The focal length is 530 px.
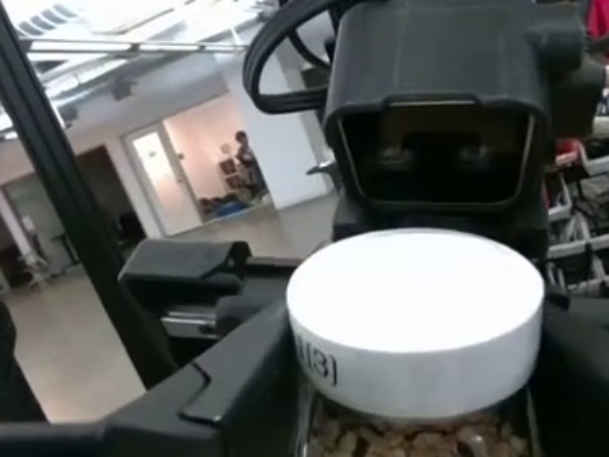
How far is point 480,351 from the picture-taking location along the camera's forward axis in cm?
7.2

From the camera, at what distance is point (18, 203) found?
5.20m

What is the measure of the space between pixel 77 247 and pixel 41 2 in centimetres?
425.0

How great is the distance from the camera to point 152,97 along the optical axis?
17.261 feet

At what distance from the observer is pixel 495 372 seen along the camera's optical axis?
0.07 m

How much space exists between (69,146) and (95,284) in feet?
0.50

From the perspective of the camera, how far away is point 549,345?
83 mm

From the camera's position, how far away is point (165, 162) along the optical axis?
209.50 inches

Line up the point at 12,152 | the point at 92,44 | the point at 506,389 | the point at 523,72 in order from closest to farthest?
the point at 506,389, the point at 523,72, the point at 92,44, the point at 12,152

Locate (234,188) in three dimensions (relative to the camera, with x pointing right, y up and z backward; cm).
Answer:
(-68.6, 40.2, -540.2)

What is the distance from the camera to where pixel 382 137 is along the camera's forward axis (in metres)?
0.12

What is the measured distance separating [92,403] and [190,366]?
3.81 meters

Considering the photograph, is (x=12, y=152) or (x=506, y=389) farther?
(x=12, y=152)

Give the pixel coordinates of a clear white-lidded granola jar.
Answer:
[413, 359]

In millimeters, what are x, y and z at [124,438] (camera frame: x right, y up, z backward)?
(-14, -16, -42)

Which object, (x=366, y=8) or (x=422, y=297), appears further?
(x=366, y=8)

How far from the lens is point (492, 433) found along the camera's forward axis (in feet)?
0.25

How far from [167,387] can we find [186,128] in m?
5.45
